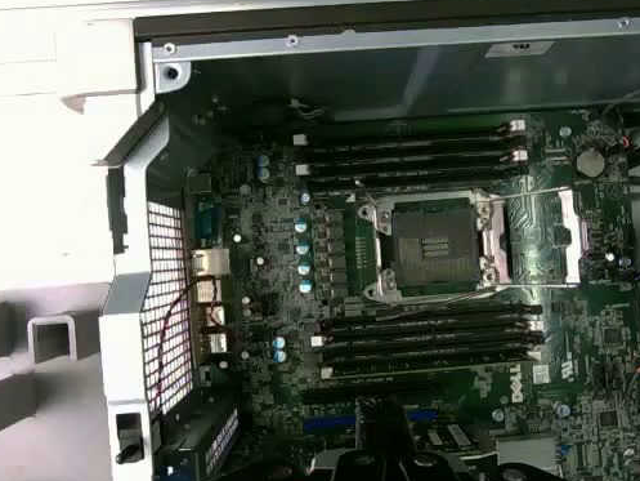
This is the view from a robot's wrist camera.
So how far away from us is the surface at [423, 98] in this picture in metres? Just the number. 0.314
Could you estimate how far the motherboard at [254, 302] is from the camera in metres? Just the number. 0.352
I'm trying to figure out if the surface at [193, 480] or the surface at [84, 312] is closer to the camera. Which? surface at [193, 480]
